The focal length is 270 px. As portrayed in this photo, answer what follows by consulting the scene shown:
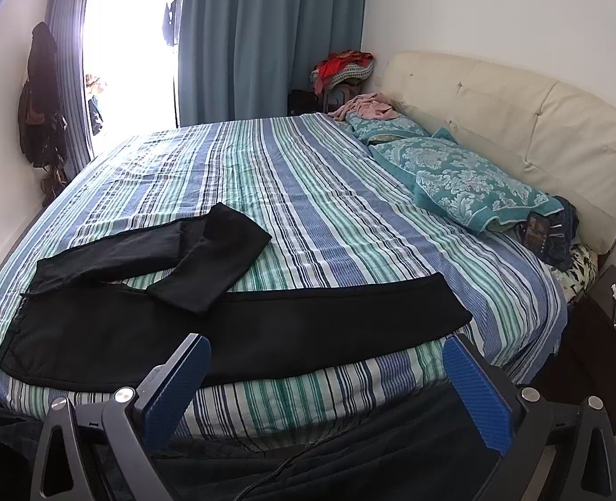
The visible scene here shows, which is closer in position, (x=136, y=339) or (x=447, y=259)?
(x=136, y=339)

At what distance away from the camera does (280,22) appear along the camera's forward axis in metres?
1.73

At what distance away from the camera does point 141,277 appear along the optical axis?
47.9 centimetres

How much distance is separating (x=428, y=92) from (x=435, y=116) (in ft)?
0.51

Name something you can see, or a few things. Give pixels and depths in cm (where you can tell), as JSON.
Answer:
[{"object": "cream headboard", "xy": [520, 114], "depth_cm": 66.5}, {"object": "dark nightstand", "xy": [610, 350]}]

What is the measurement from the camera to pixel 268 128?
1469mm

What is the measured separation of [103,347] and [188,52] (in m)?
2.47

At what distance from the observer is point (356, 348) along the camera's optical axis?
1.199ft

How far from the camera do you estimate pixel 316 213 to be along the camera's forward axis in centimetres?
71.6

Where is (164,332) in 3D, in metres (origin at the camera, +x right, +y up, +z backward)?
(-0.224, -0.124, -0.367)

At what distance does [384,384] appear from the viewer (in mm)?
341

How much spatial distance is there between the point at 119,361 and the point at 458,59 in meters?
1.60

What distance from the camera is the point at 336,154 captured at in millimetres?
1096

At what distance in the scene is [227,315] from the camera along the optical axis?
0.41 m

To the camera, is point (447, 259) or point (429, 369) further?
point (447, 259)

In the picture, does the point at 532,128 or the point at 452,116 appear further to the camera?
the point at 452,116

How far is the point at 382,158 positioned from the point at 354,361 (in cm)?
85.6

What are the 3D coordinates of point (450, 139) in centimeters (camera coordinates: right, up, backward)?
(64.6, 51.6, -106.2)
